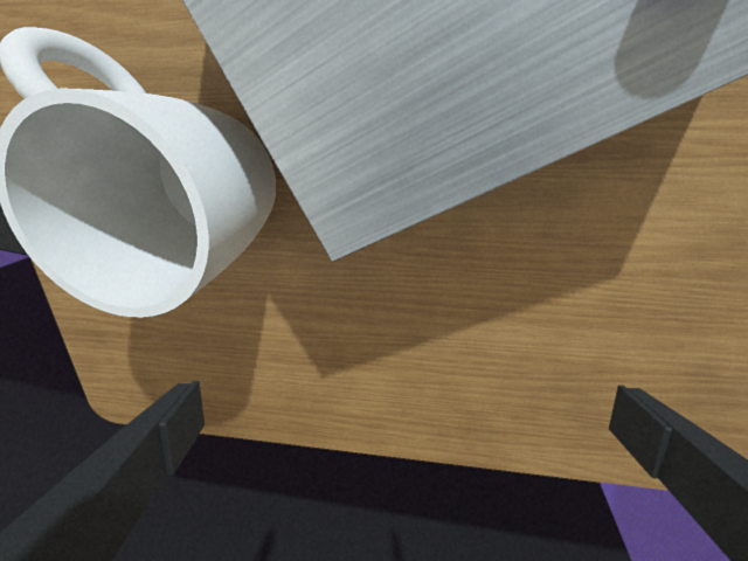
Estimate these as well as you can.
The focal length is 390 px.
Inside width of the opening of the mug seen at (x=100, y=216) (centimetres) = 6.7
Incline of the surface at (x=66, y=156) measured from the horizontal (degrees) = 88
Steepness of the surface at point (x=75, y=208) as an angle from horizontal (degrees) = 88
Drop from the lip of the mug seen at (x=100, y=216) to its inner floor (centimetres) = 6.8
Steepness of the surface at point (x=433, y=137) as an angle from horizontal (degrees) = 0
